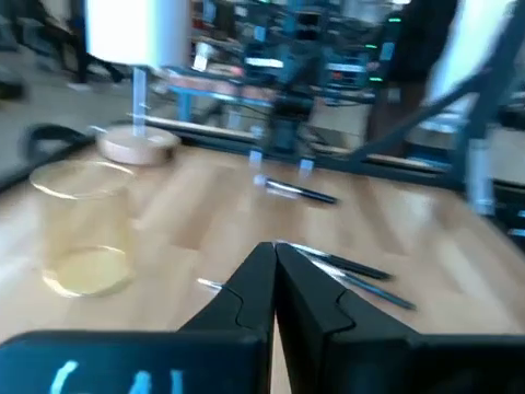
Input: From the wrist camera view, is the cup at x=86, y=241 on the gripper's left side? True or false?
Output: True
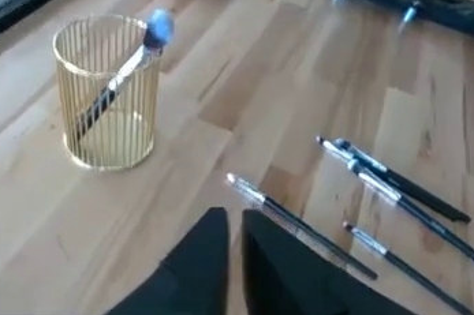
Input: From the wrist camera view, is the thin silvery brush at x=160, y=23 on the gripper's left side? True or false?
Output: True
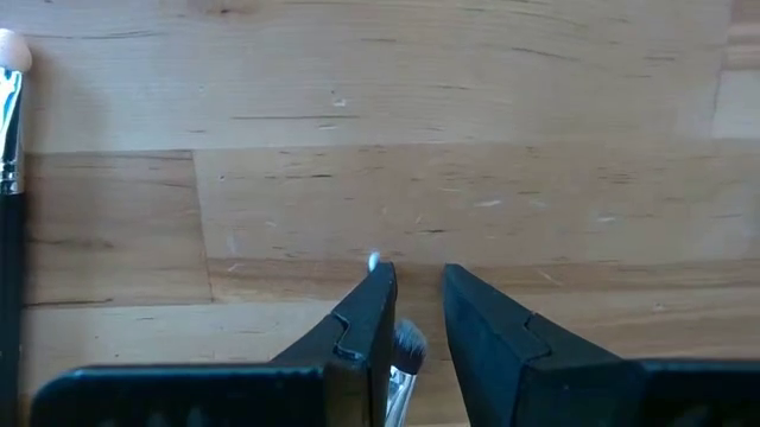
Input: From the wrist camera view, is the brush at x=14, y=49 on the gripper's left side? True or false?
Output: True
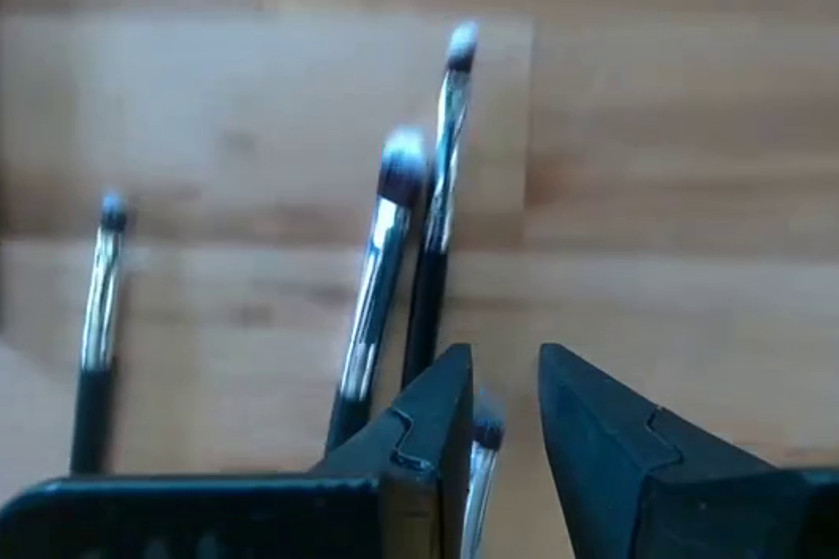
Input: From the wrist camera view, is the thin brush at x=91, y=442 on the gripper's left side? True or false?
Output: True
